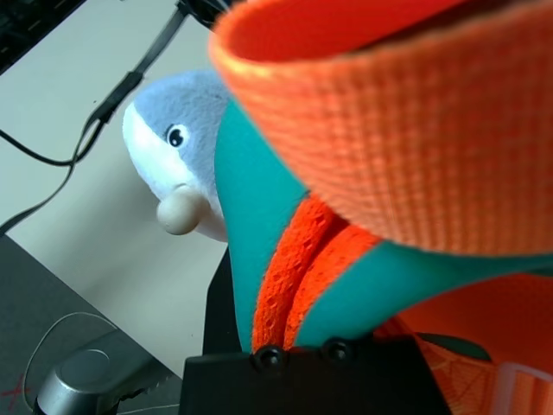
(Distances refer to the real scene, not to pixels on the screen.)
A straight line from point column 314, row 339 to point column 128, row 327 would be 13 inches long.
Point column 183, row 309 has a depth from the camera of 13 inches.
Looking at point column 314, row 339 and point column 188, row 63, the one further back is point column 188, row 63.
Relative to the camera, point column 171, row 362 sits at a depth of 12 inches.
